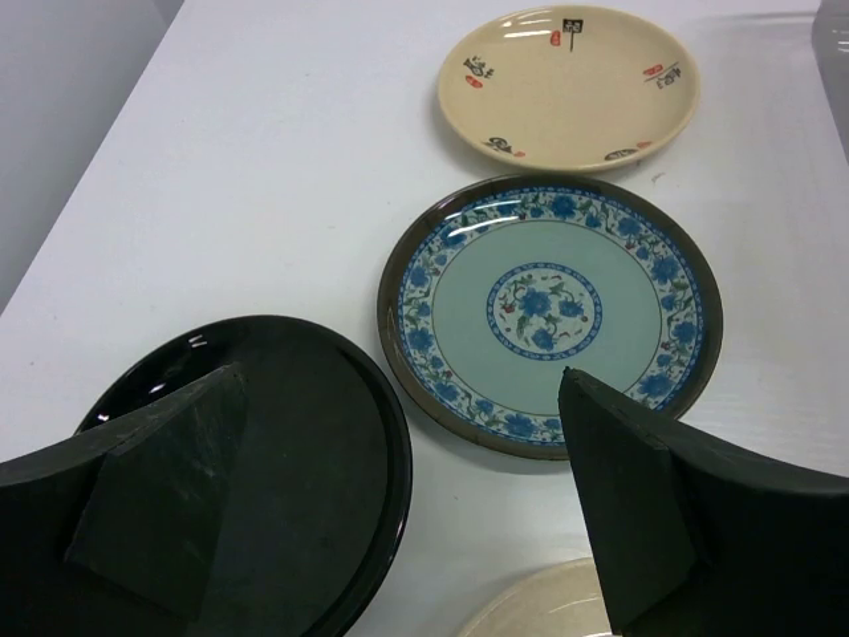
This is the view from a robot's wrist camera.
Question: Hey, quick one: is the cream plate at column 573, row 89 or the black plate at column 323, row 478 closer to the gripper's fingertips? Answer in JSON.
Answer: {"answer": "black plate"}

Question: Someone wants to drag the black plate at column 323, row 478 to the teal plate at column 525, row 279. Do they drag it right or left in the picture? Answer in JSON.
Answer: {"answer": "right"}

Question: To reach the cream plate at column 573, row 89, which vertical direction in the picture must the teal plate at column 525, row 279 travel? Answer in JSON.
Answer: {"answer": "up"}

